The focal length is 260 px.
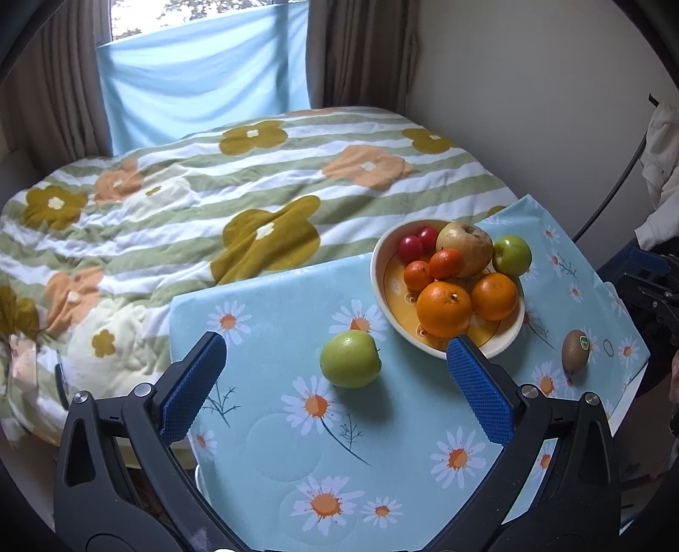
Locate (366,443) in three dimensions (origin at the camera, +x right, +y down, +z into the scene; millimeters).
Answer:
(26, 170, 197)

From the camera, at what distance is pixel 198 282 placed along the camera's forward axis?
20.19 inches

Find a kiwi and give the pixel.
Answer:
(574,351)

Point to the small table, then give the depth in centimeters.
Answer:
(271, 424), 20.4 centimeters

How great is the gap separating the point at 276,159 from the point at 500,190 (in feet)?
2.471

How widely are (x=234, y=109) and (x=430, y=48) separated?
1.082m

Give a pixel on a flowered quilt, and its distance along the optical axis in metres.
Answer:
[169,212], 0.639 metres

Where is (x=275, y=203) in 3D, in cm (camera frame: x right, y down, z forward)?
(-16.7, -14.9, 67.5)

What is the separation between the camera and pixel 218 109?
111.0 centimetres

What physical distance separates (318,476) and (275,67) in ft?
5.101

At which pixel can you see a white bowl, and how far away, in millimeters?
(377, 271), 284 millimeters

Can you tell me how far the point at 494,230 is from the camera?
0.391 metres

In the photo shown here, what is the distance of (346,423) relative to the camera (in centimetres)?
20.9

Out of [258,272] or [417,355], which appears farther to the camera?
[258,272]

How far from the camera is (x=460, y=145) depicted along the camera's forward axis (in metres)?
1.080

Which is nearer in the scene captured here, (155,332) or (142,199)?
(155,332)

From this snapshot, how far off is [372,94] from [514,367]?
1.470 m

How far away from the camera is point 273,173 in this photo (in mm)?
755

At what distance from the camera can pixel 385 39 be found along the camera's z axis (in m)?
1.012

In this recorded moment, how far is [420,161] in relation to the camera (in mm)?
850

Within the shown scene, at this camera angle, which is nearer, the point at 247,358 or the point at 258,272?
the point at 247,358
